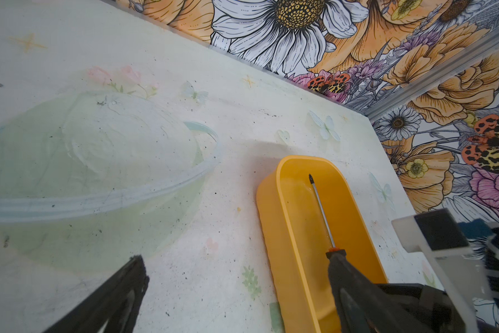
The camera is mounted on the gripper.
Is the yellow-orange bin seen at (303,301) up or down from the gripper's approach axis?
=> down
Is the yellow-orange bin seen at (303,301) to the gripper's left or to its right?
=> right
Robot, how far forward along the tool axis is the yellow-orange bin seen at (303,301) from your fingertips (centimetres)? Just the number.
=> 4.8
